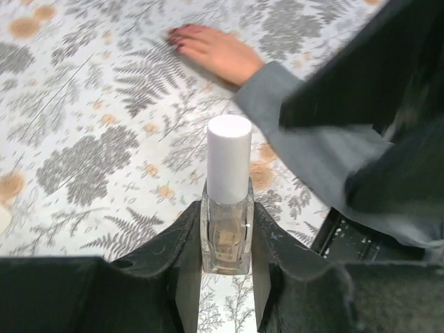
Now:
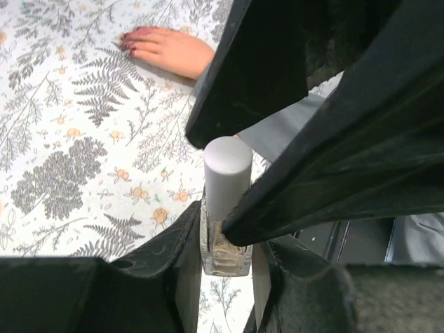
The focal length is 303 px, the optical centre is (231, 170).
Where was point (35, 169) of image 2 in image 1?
[64, 150]
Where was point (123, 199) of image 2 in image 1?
[148, 195]
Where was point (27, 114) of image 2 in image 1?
[64, 93]
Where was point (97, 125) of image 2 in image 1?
[133, 115]
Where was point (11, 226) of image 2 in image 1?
[31, 205]
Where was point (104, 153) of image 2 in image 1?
[136, 145]
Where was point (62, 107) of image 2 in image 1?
[100, 92]
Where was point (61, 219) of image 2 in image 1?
[83, 205]
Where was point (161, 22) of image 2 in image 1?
[211, 23]
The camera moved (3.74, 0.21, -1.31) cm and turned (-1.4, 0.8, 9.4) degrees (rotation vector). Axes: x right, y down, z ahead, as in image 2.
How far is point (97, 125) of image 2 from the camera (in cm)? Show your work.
In image 1: (133, 115)
Lens distortion: small
Without the rotation = (133, 115) rotated by (1.4, -0.8, -9.4) degrees = (120, 124)
Parallax in x = 120 - 97 = 23 px
Pixels from centre = 120 - 231 = -111 px
Depth = (focal length * move right - pixels from centre * move ahead) / parallax = (303 * 3.74 - (-111) * (-1.31)) / 23 = (1133.22 - 145.41) / 23 = 987.81 / 23 = 42.9 cm
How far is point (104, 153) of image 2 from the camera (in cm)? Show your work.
In image 1: (136, 145)
Lens distortion: small
Without the rotation = (136, 145) rotated by (1.4, -0.8, -9.4) degrees = (128, 154)
Parallax in x = 128 - 104 = 24 px
Pixels from centre = 128 - 231 = -103 px
Depth = (focal length * move right - pixels from centre * move ahead) / parallax = (303 * 3.74 - (-103) * (-1.31)) / 24 = (1133.22 - 134.93) / 24 = 998.29 / 24 = 41.6 cm
